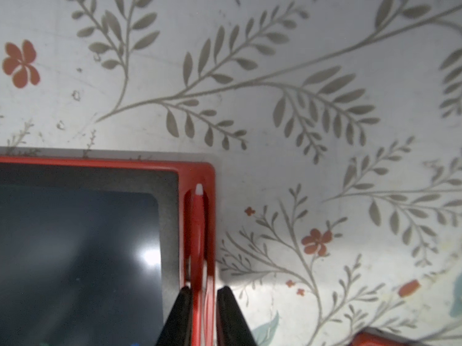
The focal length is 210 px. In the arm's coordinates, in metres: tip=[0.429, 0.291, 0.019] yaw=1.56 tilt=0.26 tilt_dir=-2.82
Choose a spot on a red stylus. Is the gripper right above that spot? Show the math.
Red stylus: pixel (197, 223)
Spot straight below the gripper: (209, 298)
Offset right in the image ≈ -0.005 m
Offset up in the image ≈ 0.034 m
Image right, in the arm's axes = (cos(yaw), sin(yaw)) = (cos(1.56), sin(1.56)) = (0.011, 1.000)
Image up, in the arm's axes = (-sin(yaw), cos(yaw)) = (-1.000, 0.011)
Move = offset right × image right + offset up × image up = -0.005 × (0.011, 1.000) + 0.034 × (-1.000, 0.011) = (-0.034, -0.005) m
New position = tip + move = (0.429, 0.291) + (-0.034, -0.005) = (0.395, 0.286) m
Distance to move = √((-0.034)² + (-0.005)²) = 0.034 m
Lined up (within 0.02 m)? 0.034 ≥ 0.02, so no
